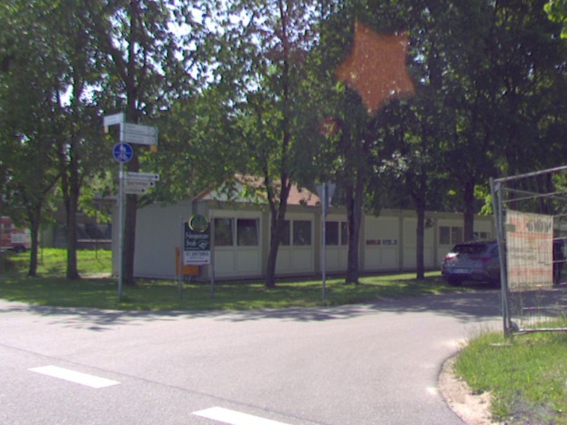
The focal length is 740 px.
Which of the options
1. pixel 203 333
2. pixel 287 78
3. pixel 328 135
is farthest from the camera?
pixel 287 78

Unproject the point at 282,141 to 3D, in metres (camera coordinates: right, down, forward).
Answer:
(0.00, -2.06, 22.29)

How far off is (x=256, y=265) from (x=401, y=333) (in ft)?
60.7

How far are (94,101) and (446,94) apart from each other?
12.6 m

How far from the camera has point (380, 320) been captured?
1289 cm

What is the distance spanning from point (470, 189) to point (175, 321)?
57.3 ft

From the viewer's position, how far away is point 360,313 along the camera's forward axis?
14290 mm

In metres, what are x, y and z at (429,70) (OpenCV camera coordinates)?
(5.05, -4.74, 25.22)

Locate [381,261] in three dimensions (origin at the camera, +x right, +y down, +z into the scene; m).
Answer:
(4.66, 2.26, 34.61)

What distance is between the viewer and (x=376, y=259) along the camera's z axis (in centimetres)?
3441

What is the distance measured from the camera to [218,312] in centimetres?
1503

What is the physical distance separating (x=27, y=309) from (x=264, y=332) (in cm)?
697

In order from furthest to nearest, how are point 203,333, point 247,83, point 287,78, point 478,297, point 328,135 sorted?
1. point 247,83
2. point 287,78
3. point 328,135
4. point 478,297
5. point 203,333

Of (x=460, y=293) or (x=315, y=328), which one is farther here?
(x=460, y=293)

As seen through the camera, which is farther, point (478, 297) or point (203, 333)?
point (478, 297)

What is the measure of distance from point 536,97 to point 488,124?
7.84 ft

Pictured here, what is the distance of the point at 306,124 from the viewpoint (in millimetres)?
19221

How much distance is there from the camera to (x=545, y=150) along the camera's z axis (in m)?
24.4

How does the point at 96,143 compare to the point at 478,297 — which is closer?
the point at 478,297

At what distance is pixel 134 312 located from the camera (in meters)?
15.1

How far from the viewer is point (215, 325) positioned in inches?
487

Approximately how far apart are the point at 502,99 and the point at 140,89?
13.5m

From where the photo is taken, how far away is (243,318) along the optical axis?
13.5 meters
